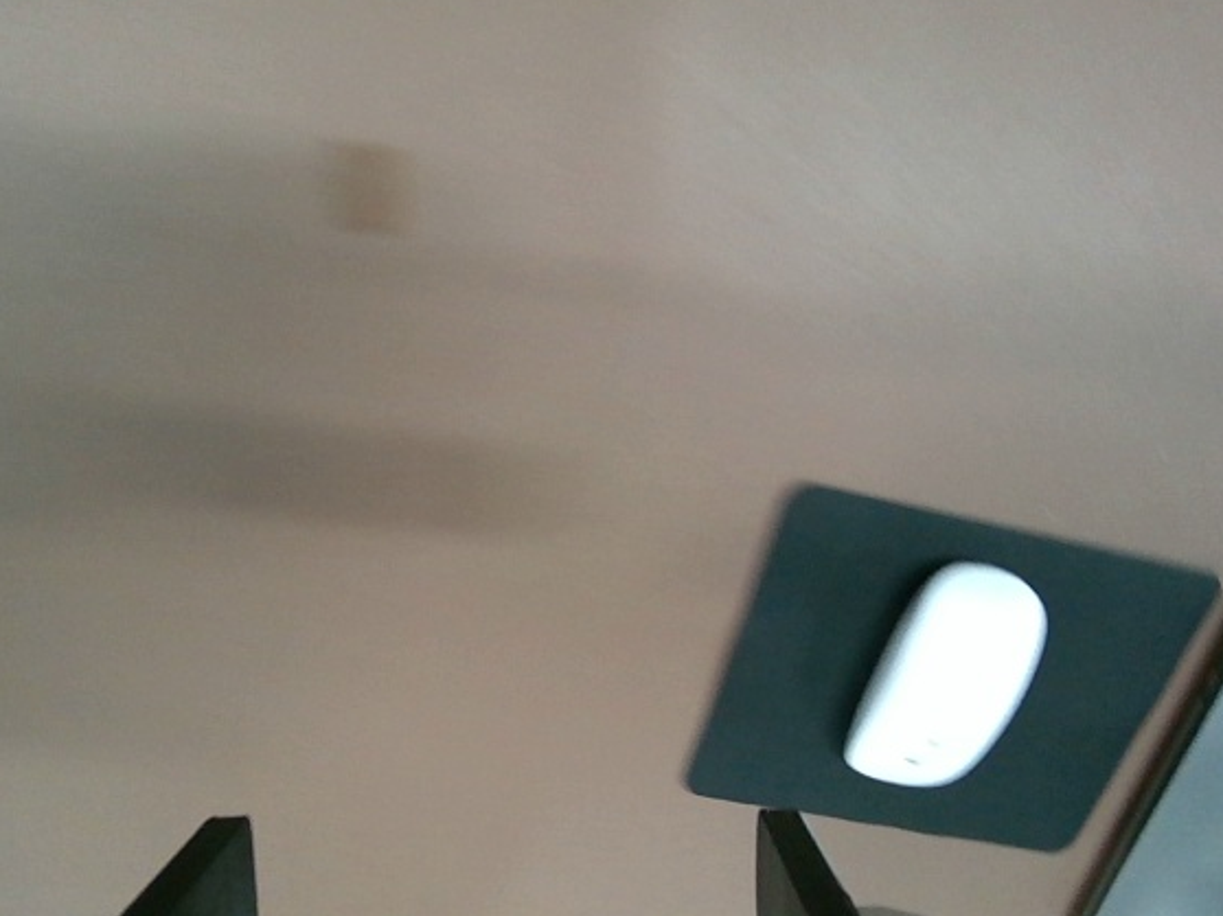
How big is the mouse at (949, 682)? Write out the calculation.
Real size ≈ 10.5 cm
Opposite edges: (899, 783), (1005, 571)
Size in the image = √((1005 − 899)² + (783 − 571)²) = 237 px
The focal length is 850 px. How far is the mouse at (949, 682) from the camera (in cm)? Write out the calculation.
Distance from the camera = focal length × real size / size in the image = 850 × 10.5 / 237 = 37.7 cm
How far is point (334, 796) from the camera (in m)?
0.391
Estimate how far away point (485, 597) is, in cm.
35.5
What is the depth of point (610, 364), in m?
0.322
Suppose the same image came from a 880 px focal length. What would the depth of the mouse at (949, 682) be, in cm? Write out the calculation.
Distance from the camera = focal length × real size / size in the image = 880 × 10.5 / 237 = 39.0 cm
